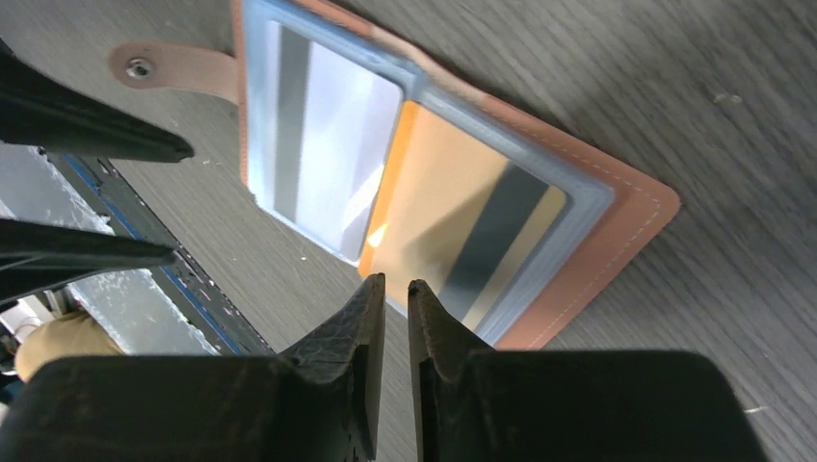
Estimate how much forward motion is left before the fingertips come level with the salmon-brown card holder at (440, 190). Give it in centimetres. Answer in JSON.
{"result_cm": 1.5}
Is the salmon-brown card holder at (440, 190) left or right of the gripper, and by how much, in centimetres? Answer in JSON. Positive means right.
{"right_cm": 1.5}
